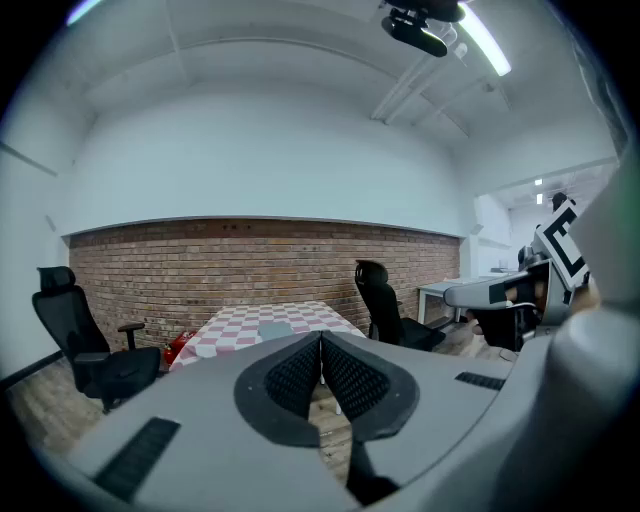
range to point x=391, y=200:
140 cm.
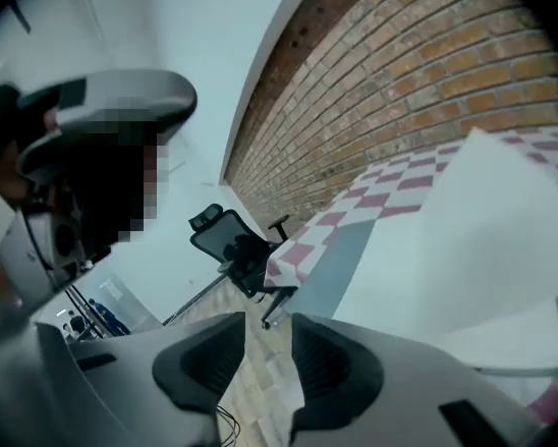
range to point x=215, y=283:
263 cm.
